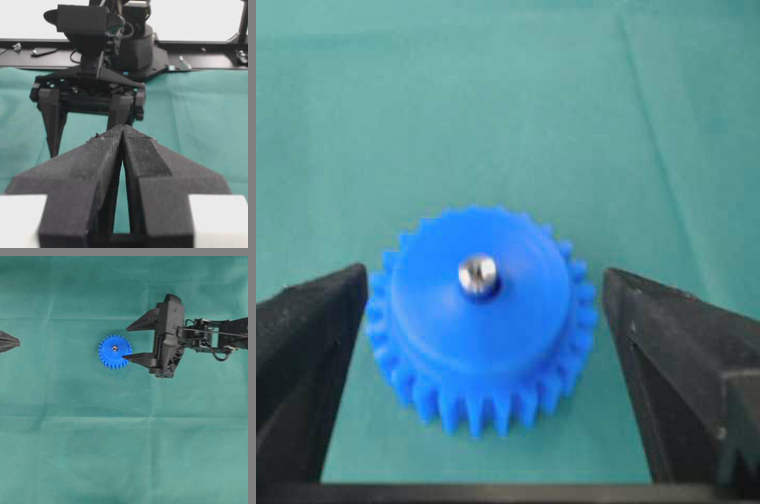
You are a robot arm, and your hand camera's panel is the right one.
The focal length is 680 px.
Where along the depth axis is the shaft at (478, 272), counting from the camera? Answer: about 22 cm
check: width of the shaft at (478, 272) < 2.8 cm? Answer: yes
